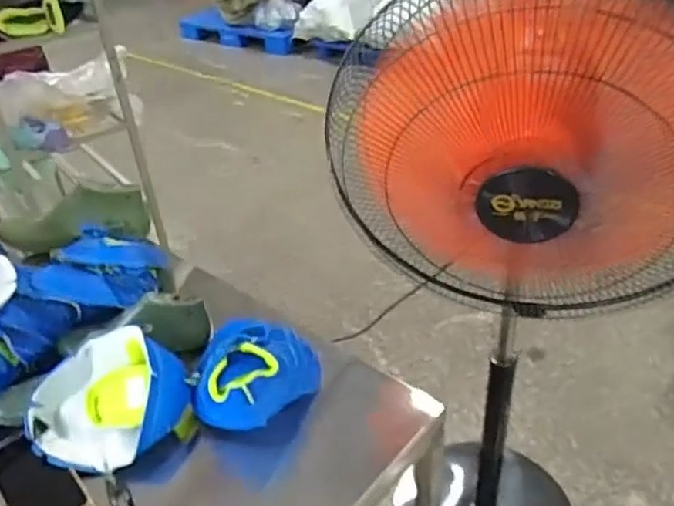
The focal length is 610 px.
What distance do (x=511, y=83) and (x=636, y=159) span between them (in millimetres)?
180

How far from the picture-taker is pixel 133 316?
0.833 metres

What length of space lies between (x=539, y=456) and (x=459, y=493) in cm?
28.0

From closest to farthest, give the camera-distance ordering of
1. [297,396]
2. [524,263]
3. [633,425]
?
[297,396] → [524,263] → [633,425]

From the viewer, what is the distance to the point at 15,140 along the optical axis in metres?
1.426

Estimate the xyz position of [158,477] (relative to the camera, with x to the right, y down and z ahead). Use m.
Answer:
(-0.221, 0.278, 0.752)

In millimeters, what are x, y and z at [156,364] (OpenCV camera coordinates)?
(-224, 138, 751)

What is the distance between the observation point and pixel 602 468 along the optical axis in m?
1.541

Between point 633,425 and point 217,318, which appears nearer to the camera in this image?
point 217,318

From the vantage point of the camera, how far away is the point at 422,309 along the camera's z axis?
2.049 m

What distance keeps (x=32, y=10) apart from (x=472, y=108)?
1037 millimetres

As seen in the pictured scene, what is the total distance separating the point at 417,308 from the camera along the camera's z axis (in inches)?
80.63

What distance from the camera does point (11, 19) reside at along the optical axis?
50.98 inches

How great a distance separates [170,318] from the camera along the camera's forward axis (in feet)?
2.740

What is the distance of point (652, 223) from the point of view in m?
0.747

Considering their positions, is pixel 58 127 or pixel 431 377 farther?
pixel 431 377

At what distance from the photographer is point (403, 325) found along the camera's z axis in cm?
203.5

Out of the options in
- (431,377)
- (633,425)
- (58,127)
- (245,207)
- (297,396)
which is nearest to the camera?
(297,396)

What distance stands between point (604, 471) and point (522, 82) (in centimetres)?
117.8

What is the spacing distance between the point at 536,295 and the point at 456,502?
76.9 centimetres

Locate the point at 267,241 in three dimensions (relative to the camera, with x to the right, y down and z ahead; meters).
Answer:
(-0.275, -0.045, 2.412)

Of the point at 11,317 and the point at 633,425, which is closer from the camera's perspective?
the point at 11,317

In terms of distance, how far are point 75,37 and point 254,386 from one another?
177.1 centimetres
